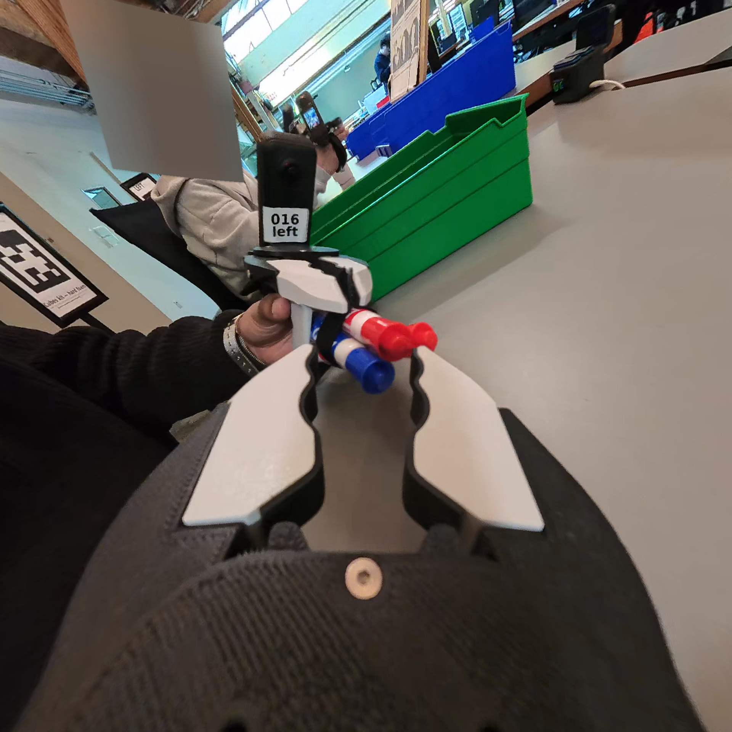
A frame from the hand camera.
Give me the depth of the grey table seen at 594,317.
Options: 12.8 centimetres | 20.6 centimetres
20.6 centimetres
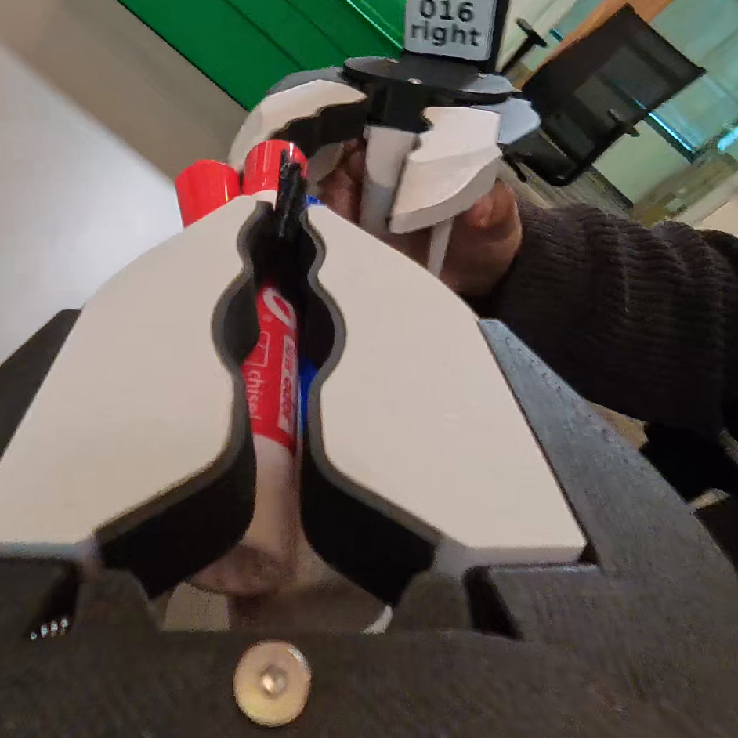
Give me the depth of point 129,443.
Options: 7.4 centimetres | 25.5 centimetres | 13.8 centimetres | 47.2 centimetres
7.4 centimetres
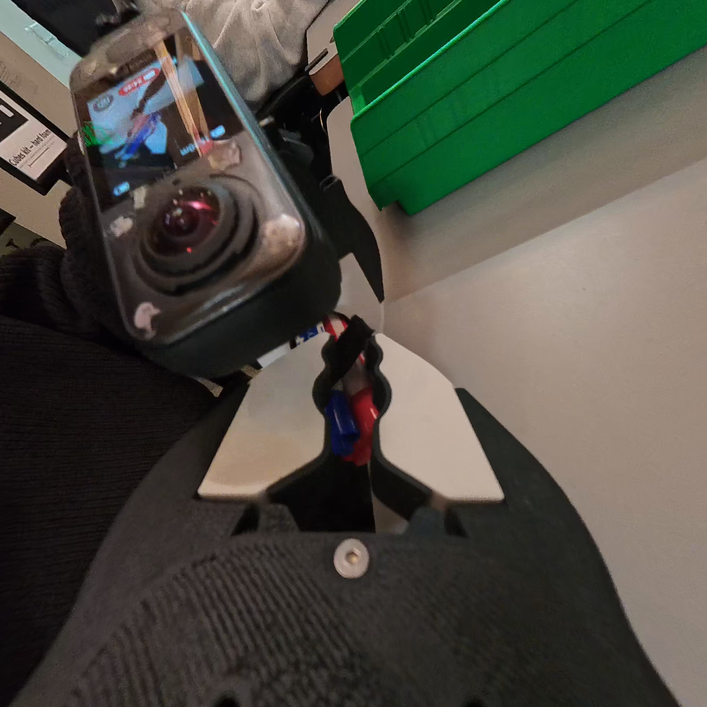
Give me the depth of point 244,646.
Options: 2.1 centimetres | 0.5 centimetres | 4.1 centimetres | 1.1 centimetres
4.1 centimetres
